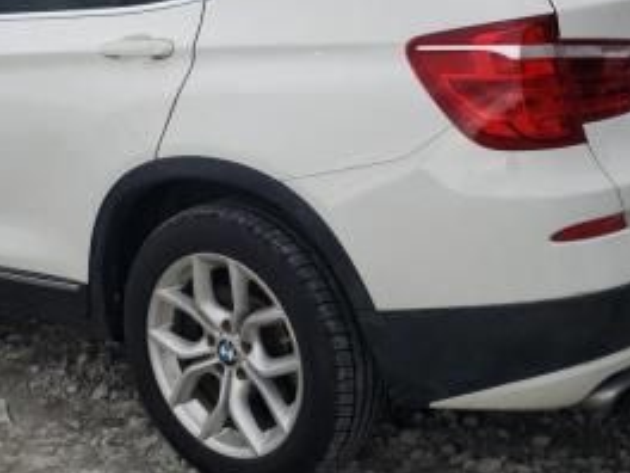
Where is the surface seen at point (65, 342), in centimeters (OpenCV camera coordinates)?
(-90, 38, 413)

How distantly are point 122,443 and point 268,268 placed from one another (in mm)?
985

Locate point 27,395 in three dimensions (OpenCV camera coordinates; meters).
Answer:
(-0.94, 0.51, 3.76)

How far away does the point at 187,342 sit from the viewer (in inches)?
120

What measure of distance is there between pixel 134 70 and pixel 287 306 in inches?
28.6

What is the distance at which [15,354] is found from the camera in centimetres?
406

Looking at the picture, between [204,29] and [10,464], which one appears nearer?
[204,29]

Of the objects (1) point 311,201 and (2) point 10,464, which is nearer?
(1) point 311,201

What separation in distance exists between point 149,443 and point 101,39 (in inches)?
47.4

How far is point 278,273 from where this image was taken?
8.90ft

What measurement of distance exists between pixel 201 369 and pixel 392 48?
104 centimetres

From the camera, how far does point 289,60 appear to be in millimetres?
2634

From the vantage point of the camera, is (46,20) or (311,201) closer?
(311,201)

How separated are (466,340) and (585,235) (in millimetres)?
349

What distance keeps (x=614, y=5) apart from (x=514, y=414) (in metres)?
1.46

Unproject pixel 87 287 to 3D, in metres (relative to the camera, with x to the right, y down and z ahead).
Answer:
(-0.63, 0.14, 3.16)

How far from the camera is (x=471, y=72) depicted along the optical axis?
7.93 feet

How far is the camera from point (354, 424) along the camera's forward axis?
2.78 m

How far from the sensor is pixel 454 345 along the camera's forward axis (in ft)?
8.44

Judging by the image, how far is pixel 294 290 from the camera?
2.70 metres

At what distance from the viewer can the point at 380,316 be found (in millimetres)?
2616
